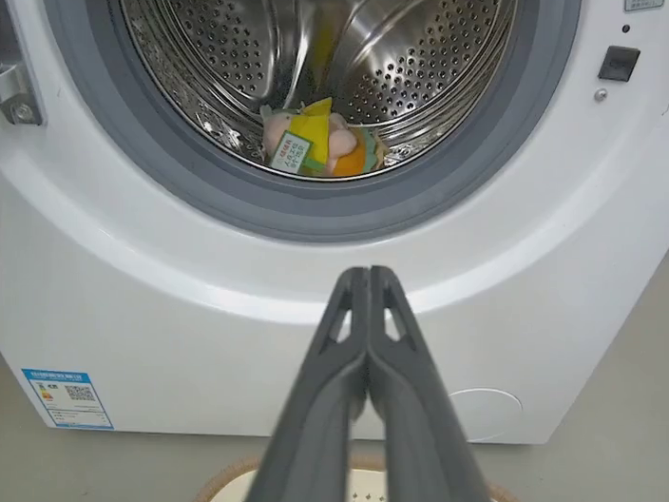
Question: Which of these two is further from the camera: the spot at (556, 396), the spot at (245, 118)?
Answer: the spot at (245, 118)

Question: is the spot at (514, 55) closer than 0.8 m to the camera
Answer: yes

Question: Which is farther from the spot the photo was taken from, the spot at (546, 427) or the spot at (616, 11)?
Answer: the spot at (546, 427)

